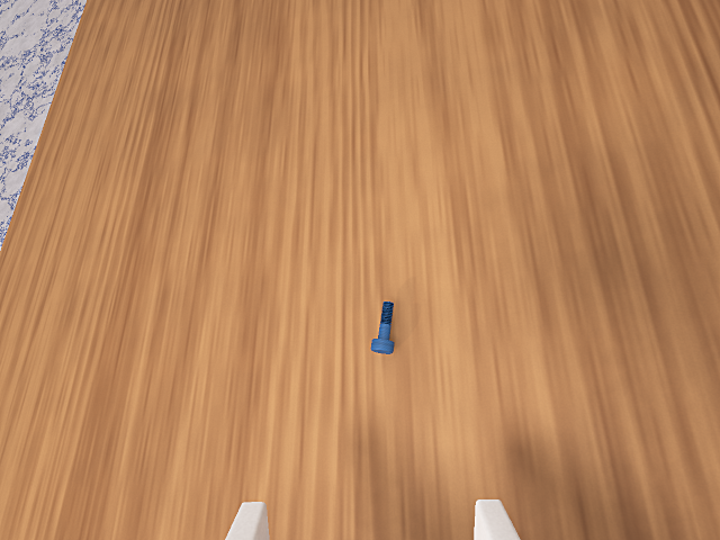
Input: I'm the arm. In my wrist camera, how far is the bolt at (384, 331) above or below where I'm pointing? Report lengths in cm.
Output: 1.3 up
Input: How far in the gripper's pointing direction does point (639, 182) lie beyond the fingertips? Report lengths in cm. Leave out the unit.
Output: 11.9
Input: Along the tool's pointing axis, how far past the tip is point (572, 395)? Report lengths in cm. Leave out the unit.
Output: 7.1
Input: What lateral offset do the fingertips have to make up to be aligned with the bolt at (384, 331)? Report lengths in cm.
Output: 0.8 to the right
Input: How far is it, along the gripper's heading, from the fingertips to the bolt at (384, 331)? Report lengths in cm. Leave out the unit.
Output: 10.6
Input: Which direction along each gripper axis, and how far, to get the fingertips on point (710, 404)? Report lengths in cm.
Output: 13.4 to the right; 0.4 up; 5.5 forward
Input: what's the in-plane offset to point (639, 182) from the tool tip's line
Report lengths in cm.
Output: 13.2 to the right; 8.5 up
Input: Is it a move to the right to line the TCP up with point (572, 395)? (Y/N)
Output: Y.
